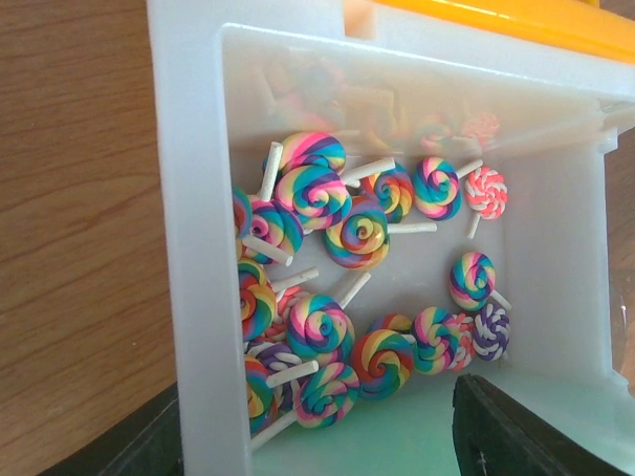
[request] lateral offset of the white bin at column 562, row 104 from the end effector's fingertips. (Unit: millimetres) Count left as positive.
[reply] -63
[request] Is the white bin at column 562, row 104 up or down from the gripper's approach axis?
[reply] up
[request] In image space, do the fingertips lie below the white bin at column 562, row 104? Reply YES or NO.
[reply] YES
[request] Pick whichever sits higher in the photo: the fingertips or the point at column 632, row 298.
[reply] the point at column 632, row 298
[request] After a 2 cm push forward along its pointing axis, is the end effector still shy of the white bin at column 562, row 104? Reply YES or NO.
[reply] YES
